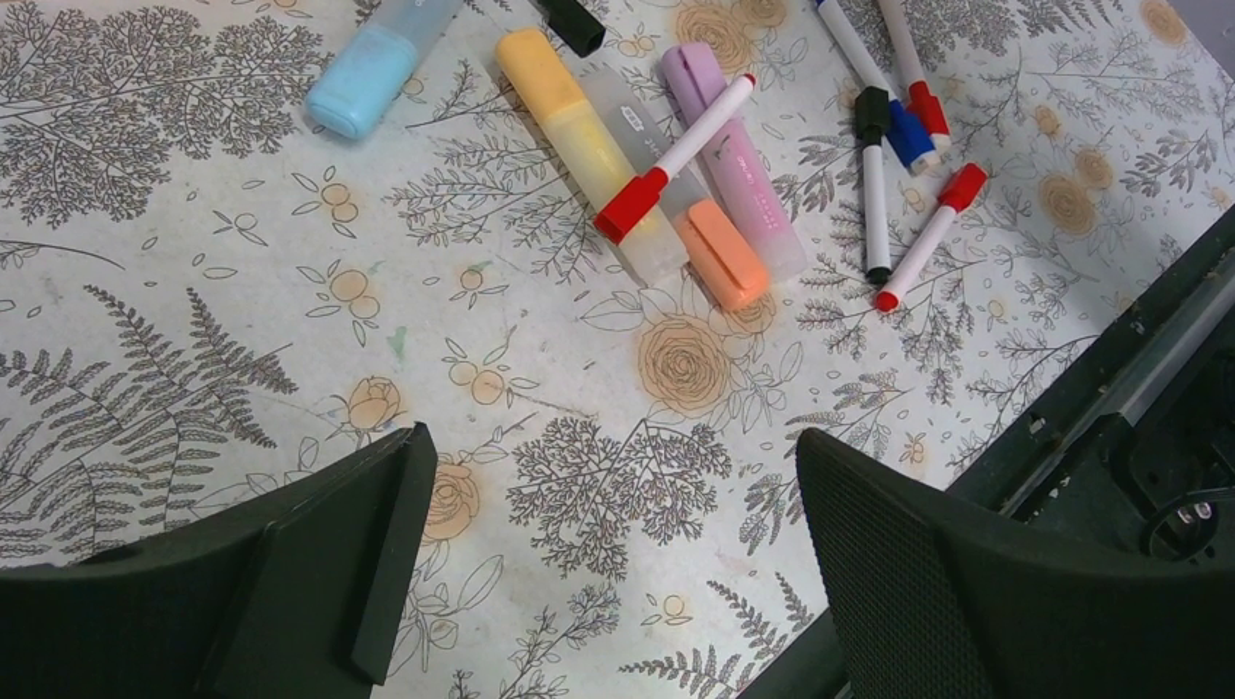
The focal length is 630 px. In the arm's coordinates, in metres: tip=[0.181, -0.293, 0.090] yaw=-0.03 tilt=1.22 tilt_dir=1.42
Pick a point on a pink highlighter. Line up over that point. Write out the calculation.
Pink highlighter: at (696, 80)
Where the gripper would land: (546, 480)
Error right in the picture ≈ 0.056 m
Error up in the picture ≈ 0.174 m
Picture right, in the arm's axes = (cos(yaw), sin(yaw)) = (cos(-0.03), sin(-0.03)) = (1.000, -0.030)
Picture up, in the arm's axes = (-sin(yaw), cos(yaw)) = (0.030, 1.000)
Move = error right × picture right + error up × picture up = 0.056 × (1.000, -0.030) + 0.174 × (0.030, 1.000) = (0.061, 0.172) m
Goal = tip + move = (0.181, -0.293) + (0.061, 0.172) = (0.242, -0.121) m
Length of the move = √(0.061² + 0.172²) = 0.182 m
Lined up to begin with (within 0.02 m)? 0.182 ≥ 0.02, so no
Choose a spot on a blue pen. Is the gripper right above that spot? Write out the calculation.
Blue pen: at (348, 98)
Where the gripper would land: (546, 480)
Error right in the picture ≈ -0.081 m
Error up in the picture ≈ 0.130 m
Picture right, in the arm's axes = (cos(yaw), sin(yaw)) = (cos(-0.03), sin(-0.03)) = (1.000, -0.030)
Picture up, in the arm's axes = (-sin(yaw), cos(yaw)) = (0.030, 1.000)
Move = error right × picture right + error up × picture up = -0.081 × (1.000, -0.030) + 0.130 × (0.030, 1.000) = (-0.077, 0.132) m
Goal = tip + move = (0.181, -0.293) + (-0.077, 0.132) = (0.104, -0.161) m
Length of the move = √((-0.077)² + 0.132²) = 0.153 m
Lined up (within 0.02 m)? 0.153 ≥ 0.02, so no
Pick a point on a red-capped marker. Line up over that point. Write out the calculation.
Red-capped marker: at (966, 182)
Where the gripper would land: (546, 480)
Error right in the picture ≈ 0.203 m
Error up in the picture ≈ 0.153 m
Picture right, in the arm's axes = (cos(yaw), sin(yaw)) = (cos(-0.03), sin(-0.03)) = (1.000, -0.030)
Picture up, in the arm's axes = (-sin(yaw), cos(yaw)) = (0.030, 1.000)
Move = error right × picture right + error up × picture up = 0.203 × (1.000, -0.030) + 0.153 × (0.030, 1.000) = (0.208, 0.147) m
Goal = tip + move = (0.181, -0.293) + (0.208, 0.147) = (0.389, -0.146) m
Length of the move = √(0.208² + 0.147²) = 0.255 m
Lined up to begin with (within 0.02 m)? 0.255 ≥ 0.02, so no
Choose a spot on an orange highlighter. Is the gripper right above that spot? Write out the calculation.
Orange highlighter: at (731, 270)
Where the gripper would land: (546, 480)
Error right in the picture ≈ 0.068 m
Error up in the picture ≈ 0.083 m
Picture right, in the arm's axes = (cos(yaw), sin(yaw)) = (cos(-0.03), sin(-0.03)) = (1.000, -0.030)
Picture up, in the arm's axes = (-sin(yaw), cos(yaw)) = (0.030, 1.000)
Move = error right × picture right + error up × picture up = 0.068 × (1.000, -0.030) + 0.083 × (0.030, 1.000) = (0.070, 0.081) m
Goal = tip + move = (0.181, -0.293) + (0.070, 0.081) = (0.251, -0.212) m
Length of the move = √(0.070² + 0.081²) = 0.107 m
Lined up (within 0.02 m)? 0.107 ≥ 0.02, so no
